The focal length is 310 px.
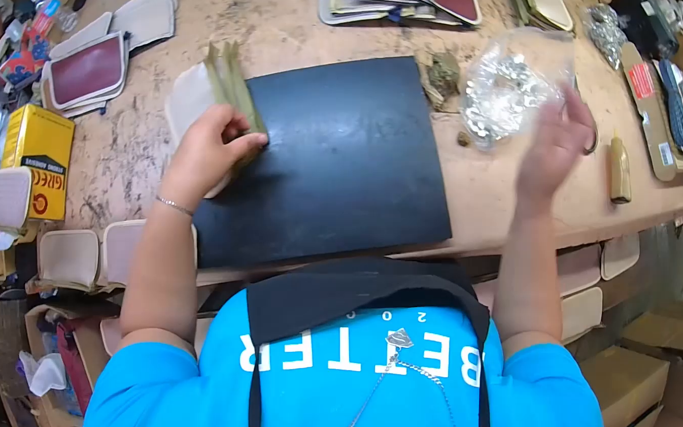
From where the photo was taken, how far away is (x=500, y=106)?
45.9cm

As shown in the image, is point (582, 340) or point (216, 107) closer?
point (216, 107)

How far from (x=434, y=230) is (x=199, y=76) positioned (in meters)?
0.433

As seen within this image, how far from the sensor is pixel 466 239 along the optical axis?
0.444m

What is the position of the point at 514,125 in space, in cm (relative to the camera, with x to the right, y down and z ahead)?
(25.6, -12.9, 39.6)

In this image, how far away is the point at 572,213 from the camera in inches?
17.80

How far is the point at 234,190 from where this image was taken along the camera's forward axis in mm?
445

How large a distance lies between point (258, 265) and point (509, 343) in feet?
1.181

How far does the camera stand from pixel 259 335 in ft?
0.810

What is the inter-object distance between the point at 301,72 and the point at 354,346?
0.401 meters

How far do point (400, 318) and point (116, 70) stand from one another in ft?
2.234

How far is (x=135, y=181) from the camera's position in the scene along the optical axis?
47.5 centimetres

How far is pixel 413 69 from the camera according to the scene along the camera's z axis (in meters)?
0.453

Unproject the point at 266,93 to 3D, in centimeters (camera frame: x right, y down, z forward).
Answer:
(-11.5, -18.7, 45.3)

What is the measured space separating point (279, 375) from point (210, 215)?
0.296m

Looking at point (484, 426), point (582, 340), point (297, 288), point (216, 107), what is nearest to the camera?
point (484, 426)

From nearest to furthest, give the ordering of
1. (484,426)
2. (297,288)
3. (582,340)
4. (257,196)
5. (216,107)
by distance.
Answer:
1. (484,426)
2. (297,288)
3. (216,107)
4. (257,196)
5. (582,340)

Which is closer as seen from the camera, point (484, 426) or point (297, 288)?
point (484, 426)

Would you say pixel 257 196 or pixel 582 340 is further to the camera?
pixel 582 340

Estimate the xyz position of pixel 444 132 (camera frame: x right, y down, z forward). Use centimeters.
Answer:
(16.4, -12.8, 46.4)

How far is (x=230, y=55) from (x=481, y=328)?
53.5cm

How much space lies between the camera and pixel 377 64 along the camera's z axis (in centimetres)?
45.2

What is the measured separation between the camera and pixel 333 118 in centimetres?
44.9
